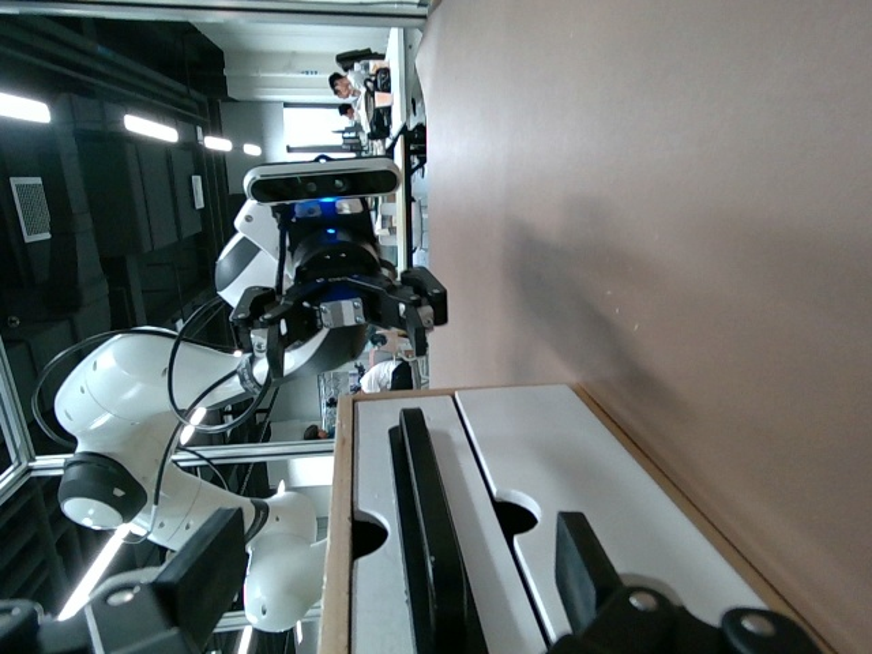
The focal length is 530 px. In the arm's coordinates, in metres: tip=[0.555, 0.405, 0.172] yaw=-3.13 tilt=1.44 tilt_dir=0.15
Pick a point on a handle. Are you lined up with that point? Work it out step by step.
Handle: pixel (429, 545)
Where the gripper would land, going straight down: (862, 475)
Offset right in the image ≈ -0.039 m
Offset up in the image ≈ -0.039 m
Image right, in the arm's axes = (cos(yaw), sin(yaw)) = (cos(-3.13), sin(-3.13)) = (-1.000, -0.012)
Image up, in the arm's axes = (-sin(yaw), cos(yaw)) = (0.012, -1.000)
Move = offset right × image right + offset up × image up = -0.039 × (-1.000, -0.012) + (-0.039) × (0.012, -1.000) = (0.039, 0.039) m
New position = tip + move = (0.555, 0.405) + (0.039, 0.039) = (0.594, 0.444) m
Length of the move = √(0.039² + 0.039²) = 0.055 m
Lined up (within 0.02 m)? 0.055 ≥ 0.02, so no
